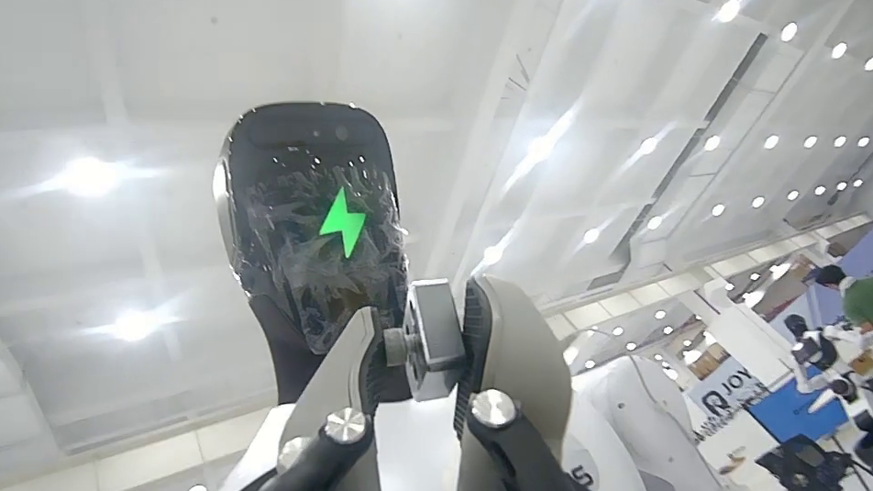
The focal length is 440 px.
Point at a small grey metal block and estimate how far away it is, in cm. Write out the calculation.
Pixel: (436, 347)
Opposite edges: (423, 280), (440, 397)
Size in the image = √((440 - 423)² + (397 - 280)²) = 118 px
Actual size ≈ 3.3 cm
Distance = focal length × actual size / size in the image = 440 × 3.3 / 118 = 12.3 cm
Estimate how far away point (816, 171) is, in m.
6.665
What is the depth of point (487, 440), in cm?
8.5
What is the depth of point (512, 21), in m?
3.708
